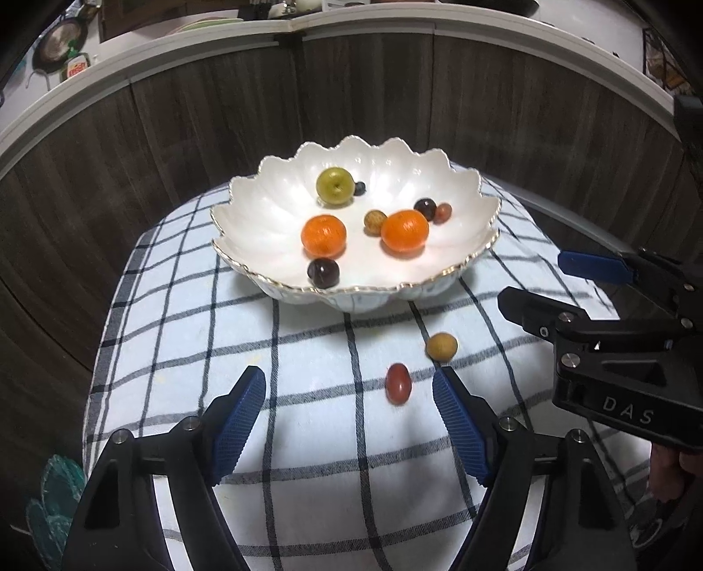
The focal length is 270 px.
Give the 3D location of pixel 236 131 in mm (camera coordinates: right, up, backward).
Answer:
(-265, 399, -514)

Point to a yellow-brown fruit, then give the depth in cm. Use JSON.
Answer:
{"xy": [442, 346], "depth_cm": 18.6}

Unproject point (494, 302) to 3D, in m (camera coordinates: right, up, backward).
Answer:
(0.136, -0.004, -0.225)

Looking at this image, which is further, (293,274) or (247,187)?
(247,187)

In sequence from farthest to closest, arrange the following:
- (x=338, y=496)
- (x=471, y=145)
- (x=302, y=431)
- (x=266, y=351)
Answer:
(x=471, y=145)
(x=266, y=351)
(x=302, y=431)
(x=338, y=496)

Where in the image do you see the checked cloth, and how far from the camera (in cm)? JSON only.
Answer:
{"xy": [185, 334], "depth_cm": 21.9}

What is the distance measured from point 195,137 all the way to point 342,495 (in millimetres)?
643

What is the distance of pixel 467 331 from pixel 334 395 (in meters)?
0.121

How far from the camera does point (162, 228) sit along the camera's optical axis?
0.340 meters

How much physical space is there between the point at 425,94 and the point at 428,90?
1.2cm

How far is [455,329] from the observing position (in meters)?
0.213

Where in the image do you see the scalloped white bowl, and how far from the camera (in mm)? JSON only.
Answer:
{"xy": [273, 224], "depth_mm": 300}

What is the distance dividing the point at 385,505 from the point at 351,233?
257mm

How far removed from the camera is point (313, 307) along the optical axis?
0.777 ft

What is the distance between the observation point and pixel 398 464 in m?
0.147

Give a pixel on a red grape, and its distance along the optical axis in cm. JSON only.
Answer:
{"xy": [399, 383], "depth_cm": 17.2}

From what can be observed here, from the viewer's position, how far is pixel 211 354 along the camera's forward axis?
207mm

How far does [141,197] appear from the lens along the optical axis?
1.293 ft

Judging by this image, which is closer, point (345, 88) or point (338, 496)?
point (338, 496)

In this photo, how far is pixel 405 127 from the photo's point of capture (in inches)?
20.85

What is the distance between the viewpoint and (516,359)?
0.614 feet
